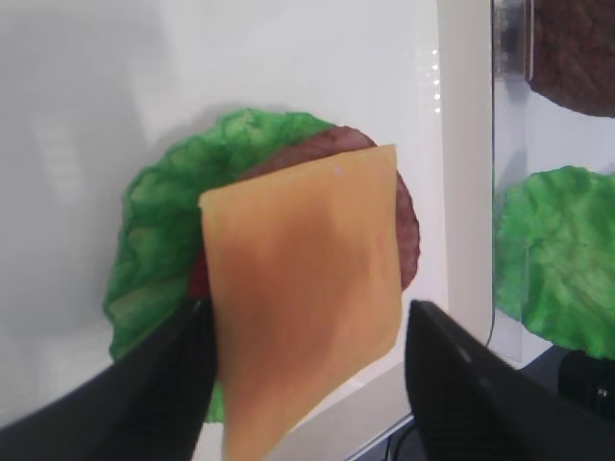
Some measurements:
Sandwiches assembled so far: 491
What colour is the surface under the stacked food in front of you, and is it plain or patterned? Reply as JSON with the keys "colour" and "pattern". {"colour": "white", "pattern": "plain"}
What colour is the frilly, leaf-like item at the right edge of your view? Bright green
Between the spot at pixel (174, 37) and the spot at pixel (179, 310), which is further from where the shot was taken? The spot at pixel (174, 37)
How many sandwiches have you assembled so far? I have assembled 491 sandwiches so far.
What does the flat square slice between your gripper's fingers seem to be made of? Cheese, real or imitation
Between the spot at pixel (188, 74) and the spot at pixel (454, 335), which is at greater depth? The spot at pixel (188, 74)
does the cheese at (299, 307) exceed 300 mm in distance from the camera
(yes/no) No
